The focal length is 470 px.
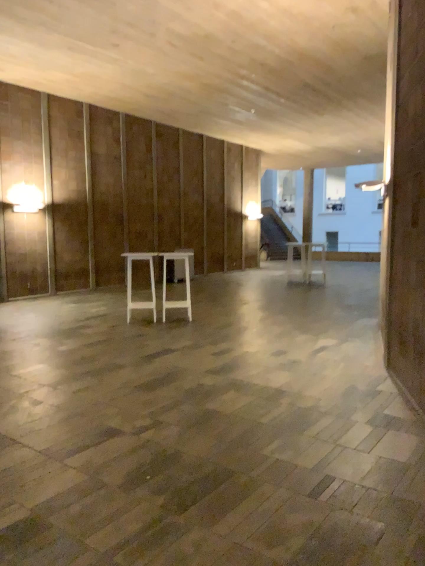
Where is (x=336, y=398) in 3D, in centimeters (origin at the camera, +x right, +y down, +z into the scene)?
(112, 106, 432)

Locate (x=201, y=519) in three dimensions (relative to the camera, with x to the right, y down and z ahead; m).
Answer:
(-0.06, 1.29, 2.57)

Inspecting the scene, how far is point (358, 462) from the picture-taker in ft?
10.4

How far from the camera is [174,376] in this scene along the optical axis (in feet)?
16.4

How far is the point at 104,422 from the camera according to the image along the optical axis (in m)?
3.83

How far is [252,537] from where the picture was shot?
2.42 meters

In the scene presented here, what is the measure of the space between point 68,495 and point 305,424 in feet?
6.12

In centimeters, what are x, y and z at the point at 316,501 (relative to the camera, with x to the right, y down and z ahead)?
(59, 127, 273)

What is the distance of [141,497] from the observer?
9.11ft

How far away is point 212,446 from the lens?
134 inches

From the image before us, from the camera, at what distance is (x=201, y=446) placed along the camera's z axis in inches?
134

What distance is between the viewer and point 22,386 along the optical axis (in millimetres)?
4695

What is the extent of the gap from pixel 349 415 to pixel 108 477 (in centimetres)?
203

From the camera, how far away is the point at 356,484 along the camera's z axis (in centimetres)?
291
